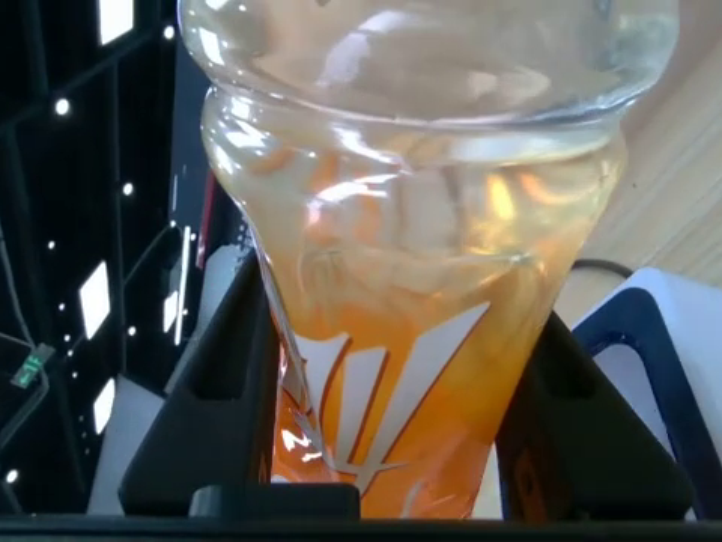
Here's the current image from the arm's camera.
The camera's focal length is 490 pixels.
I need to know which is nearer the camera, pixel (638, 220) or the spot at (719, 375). The spot at (719, 375).
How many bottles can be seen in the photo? There is one bottle.
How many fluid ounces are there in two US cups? 16 fluid ounces
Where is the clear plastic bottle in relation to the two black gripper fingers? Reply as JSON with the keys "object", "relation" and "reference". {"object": "clear plastic bottle", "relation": "between", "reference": "two black gripper fingers"}
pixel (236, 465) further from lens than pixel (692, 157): No.
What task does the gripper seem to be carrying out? Gripping a drink bottle
